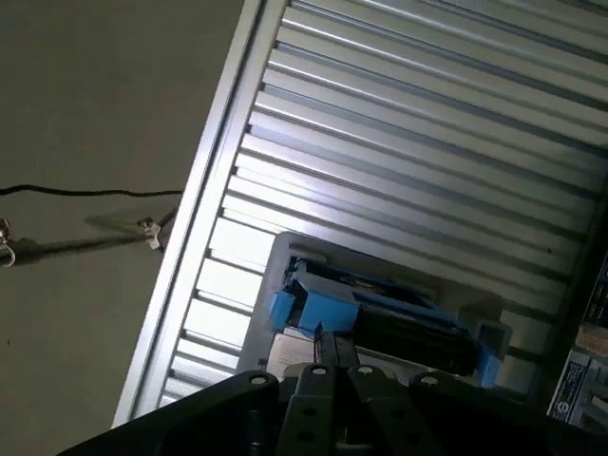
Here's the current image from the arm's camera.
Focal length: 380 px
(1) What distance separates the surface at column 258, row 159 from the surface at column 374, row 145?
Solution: 4.2 inches.
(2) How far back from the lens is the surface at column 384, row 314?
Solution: 7.6 inches.
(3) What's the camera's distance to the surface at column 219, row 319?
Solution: 13.5 inches.
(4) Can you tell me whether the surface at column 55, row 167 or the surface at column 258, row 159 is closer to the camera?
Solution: The surface at column 258, row 159.
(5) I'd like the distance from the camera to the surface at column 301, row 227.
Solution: 13.5 inches.
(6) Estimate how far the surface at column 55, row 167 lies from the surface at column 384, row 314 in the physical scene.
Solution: 48.2 inches.
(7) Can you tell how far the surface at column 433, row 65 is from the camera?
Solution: 13.3 inches.
